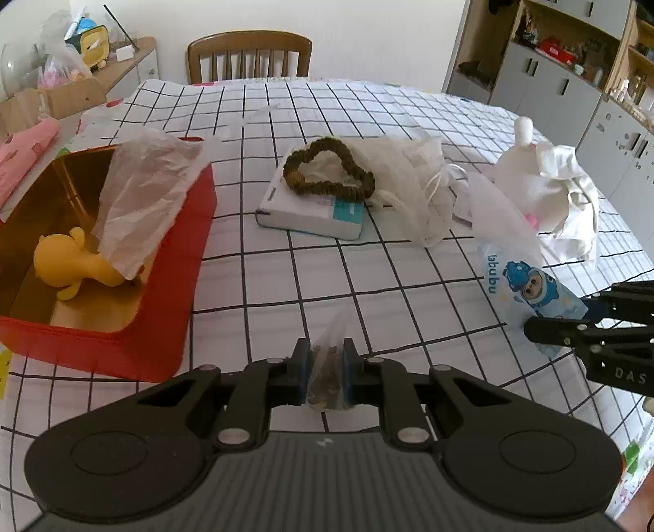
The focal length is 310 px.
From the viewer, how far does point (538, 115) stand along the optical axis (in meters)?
1.751

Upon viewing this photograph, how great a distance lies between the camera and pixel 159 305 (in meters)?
0.150

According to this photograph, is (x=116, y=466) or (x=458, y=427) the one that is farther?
(x=458, y=427)

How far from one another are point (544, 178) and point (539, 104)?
240.4 centimetres

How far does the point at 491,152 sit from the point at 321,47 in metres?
0.972

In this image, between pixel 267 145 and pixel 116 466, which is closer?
pixel 116 466

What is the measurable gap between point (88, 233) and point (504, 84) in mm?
2977

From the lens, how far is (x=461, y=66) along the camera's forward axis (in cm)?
240.8

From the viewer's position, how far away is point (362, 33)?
98.8 centimetres

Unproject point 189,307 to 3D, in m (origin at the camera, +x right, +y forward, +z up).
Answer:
(-0.094, 0.199, -0.024)

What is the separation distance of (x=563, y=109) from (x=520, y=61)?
23.61 inches

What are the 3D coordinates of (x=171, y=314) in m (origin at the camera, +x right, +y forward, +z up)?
(-0.092, 0.166, -0.025)

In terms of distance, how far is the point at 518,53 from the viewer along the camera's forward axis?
1661 millimetres

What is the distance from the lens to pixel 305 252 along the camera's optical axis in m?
0.245

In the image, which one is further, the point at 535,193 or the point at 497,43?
the point at 497,43

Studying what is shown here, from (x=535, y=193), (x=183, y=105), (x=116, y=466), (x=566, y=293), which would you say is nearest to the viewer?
(x=116, y=466)

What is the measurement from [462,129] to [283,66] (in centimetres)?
81.3

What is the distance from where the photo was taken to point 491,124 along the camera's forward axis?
1.726 ft

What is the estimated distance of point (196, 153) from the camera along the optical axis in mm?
204

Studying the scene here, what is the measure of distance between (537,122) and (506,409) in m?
2.688

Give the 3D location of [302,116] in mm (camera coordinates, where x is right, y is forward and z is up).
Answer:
(-32, 407, 228)

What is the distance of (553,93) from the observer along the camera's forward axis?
1524 mm

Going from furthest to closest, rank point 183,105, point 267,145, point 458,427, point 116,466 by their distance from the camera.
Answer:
point 183,105
point 267,145
point 458,427
point 116,466
